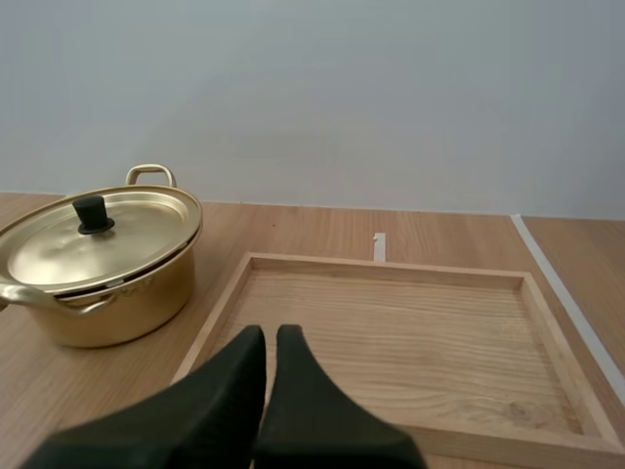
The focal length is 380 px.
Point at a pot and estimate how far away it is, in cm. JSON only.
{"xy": [99, 258], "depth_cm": 28.2}
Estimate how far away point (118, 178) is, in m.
0.53
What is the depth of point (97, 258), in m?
0.28
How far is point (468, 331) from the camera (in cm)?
29.4
